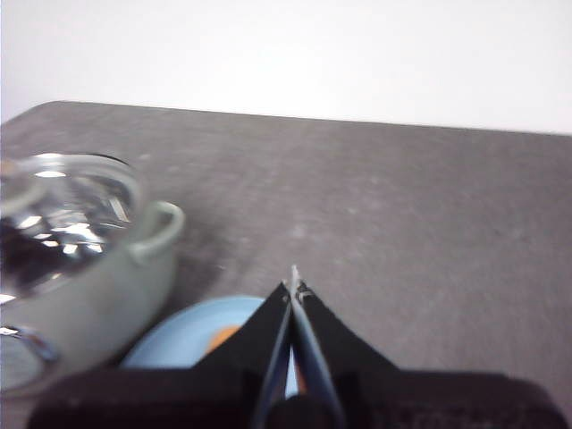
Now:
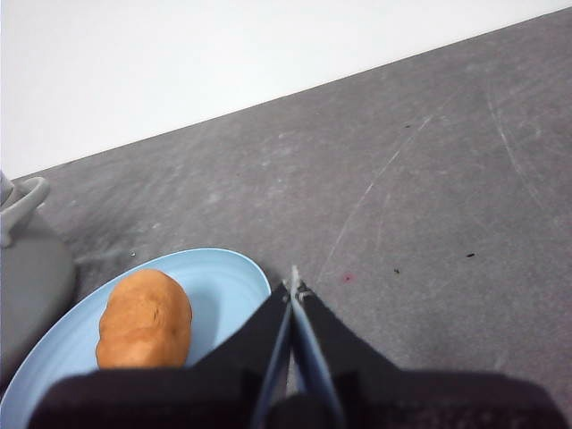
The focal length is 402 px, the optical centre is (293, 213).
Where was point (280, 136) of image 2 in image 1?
[372, 180]
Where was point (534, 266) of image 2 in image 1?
out of view
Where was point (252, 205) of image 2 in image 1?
[332, 259]
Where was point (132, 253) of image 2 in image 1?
[221, 265]
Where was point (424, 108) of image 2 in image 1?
[519, 217]
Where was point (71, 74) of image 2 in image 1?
[199, 36]
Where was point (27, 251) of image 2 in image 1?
[153, 268]
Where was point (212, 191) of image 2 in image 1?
[298, 222]
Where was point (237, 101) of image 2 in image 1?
[341, 110]
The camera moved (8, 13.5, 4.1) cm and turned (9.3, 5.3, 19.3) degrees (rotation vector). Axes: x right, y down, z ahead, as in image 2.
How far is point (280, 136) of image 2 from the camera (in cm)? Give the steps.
In image 1: (372, 180)
Lens distortion: small
Without the rotation = (372, 180) rotated by (-9.3, -5.3, -19.3) degrees = (330, 227)
Shift in y = 227 - 136 = 91 px
Pixels from centre = 227 - 213 = 14 px
Depth = (focal length * move down - pixels from centre * move ahead) / shift = (402 * 13.5 - 14 * 4.1) / 91 = (5427 - 57.4) / 91 = 5369.6 / 91 = 59.0 cm
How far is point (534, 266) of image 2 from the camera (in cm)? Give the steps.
In image 1: out of view, so can't triangulate
Estimated depth: about 26.4 cm
